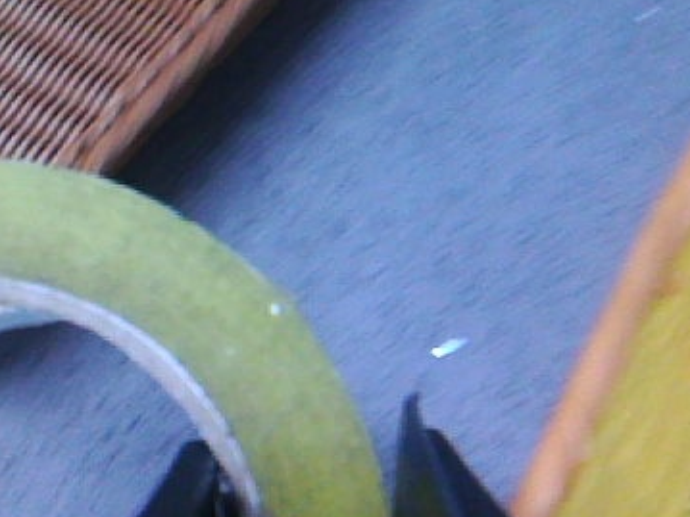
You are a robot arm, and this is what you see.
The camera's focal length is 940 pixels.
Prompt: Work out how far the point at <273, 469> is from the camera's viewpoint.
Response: 10.7 centimeters

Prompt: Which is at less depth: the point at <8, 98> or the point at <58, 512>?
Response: the point at <58, 512>

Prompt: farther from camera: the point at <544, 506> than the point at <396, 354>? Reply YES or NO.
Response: NO

